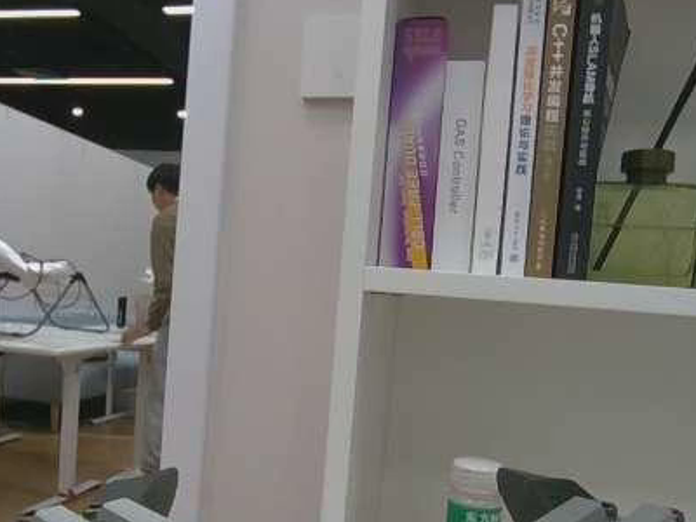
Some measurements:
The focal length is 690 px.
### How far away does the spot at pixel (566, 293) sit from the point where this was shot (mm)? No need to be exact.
491

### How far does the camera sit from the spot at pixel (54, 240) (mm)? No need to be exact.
4895

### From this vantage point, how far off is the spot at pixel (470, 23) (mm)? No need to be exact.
747

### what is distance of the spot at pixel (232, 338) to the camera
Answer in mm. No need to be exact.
784

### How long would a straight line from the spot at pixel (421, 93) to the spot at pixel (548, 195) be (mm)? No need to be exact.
130

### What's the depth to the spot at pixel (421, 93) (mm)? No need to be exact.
569

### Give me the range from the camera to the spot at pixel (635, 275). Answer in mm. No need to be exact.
588

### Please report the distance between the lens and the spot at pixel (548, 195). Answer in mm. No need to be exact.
540

